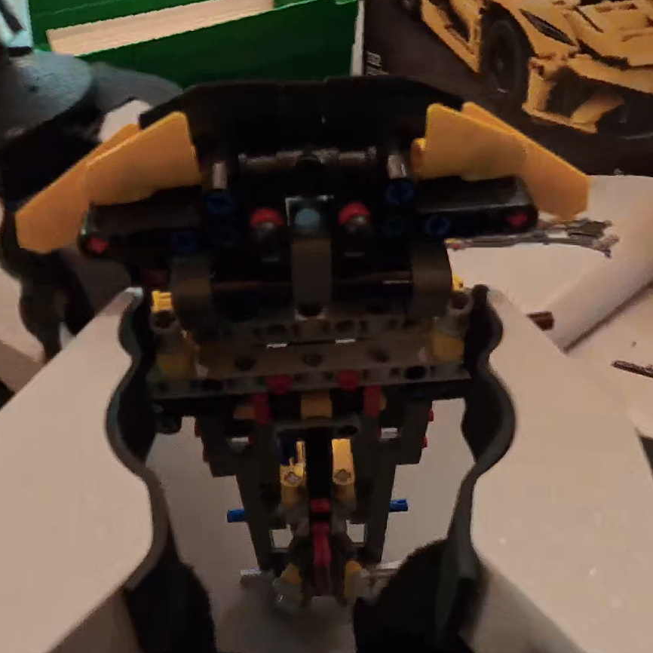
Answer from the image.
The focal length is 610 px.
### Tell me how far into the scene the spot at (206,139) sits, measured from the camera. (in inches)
4.4 inches

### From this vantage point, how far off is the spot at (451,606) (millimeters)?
74 millimeters

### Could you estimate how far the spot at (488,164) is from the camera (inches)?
4.6 inches

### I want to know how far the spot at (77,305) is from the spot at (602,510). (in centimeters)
16.2 centimeters

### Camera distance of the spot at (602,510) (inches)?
3.0 inches

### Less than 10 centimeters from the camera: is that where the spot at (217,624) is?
no

